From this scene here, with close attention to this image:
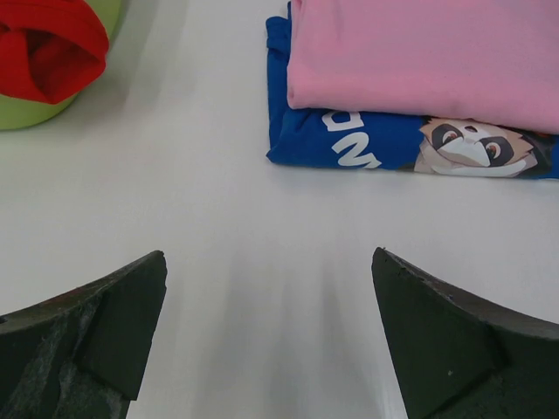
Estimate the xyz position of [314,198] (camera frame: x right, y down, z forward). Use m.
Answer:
(0.026, -0.010, 0.253)

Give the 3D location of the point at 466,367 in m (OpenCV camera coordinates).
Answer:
(0.043, 0.036, 0.078)

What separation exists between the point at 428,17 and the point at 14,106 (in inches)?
13.56

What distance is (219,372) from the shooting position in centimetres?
19.6

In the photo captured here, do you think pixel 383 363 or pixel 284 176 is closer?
pixel 383 363

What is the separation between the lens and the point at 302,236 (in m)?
0.24

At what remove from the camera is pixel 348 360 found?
7.74 inches

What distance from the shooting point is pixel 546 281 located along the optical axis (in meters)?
0.21

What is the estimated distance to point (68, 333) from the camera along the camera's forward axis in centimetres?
7.6

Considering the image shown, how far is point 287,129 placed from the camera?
0.24 meters

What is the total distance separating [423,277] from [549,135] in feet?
0.70

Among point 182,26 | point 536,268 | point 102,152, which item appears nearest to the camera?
point 536,268

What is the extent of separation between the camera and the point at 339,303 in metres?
0.21

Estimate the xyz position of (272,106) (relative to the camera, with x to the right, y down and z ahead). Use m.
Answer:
(-0.005, -0.090, 0.290)

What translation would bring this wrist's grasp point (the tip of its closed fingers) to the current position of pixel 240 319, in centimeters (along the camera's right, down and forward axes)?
(-2.0, 4.6, 6.2)

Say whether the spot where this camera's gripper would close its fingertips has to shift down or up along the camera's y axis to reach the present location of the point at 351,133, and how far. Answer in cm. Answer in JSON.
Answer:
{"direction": "up", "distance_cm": 7.5}

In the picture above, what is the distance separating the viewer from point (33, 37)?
24.6 cm

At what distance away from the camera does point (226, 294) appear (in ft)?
0.72

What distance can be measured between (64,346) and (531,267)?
257 millimetres

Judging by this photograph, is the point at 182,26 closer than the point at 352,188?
No

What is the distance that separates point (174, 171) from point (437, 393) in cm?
23.5

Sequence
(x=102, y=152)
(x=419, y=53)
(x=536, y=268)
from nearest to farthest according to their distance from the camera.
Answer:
(x=536, y=268) → (x=419, y=53) → (x=102, y=152)

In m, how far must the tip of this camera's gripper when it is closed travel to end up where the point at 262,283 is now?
0.08

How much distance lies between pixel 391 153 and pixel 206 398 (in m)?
0.20

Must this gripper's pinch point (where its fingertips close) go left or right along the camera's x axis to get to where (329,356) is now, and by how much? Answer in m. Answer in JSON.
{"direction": "right", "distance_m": 0.033}

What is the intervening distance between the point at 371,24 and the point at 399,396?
10.32 inches

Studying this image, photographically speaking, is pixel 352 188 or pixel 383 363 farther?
pixel 352 188
